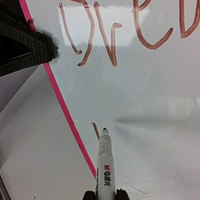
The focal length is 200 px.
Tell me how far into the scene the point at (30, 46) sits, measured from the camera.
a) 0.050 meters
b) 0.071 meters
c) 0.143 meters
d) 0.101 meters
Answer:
c
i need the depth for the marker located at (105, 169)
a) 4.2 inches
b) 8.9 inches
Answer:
a
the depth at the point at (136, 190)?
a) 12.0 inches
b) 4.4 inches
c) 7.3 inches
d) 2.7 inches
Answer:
c
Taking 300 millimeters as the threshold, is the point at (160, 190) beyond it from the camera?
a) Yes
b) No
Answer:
b
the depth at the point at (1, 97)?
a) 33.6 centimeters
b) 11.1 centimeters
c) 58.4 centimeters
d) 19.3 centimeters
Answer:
c
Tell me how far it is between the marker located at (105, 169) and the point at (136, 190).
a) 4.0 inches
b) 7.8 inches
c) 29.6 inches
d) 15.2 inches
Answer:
a
